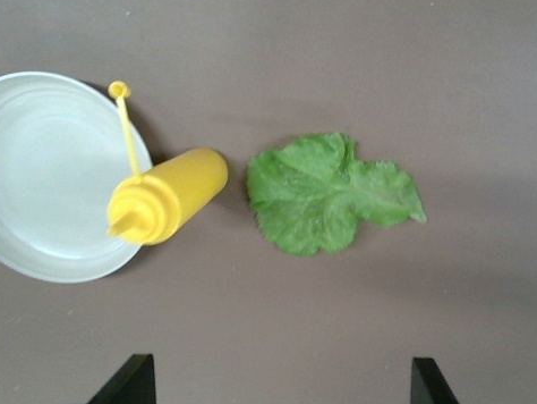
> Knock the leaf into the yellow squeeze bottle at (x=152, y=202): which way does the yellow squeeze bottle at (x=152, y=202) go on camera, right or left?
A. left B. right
A.
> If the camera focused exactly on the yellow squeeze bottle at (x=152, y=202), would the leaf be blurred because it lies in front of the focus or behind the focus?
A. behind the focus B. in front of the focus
A.
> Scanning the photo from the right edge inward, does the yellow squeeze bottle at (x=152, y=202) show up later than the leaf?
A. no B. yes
B.
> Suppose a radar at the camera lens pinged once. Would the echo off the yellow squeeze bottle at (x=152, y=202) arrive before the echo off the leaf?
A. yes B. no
A.
